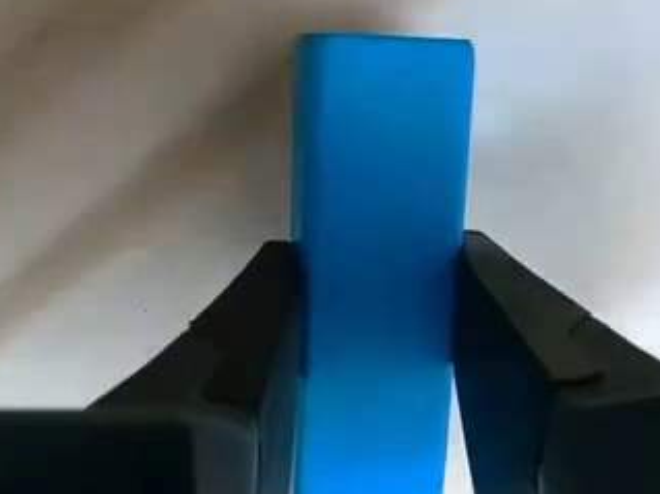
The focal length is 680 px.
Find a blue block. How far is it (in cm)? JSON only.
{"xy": [381, 263], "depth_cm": 9.5}
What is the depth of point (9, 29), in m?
0.107
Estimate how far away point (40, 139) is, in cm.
11.2
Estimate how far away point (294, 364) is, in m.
0.090
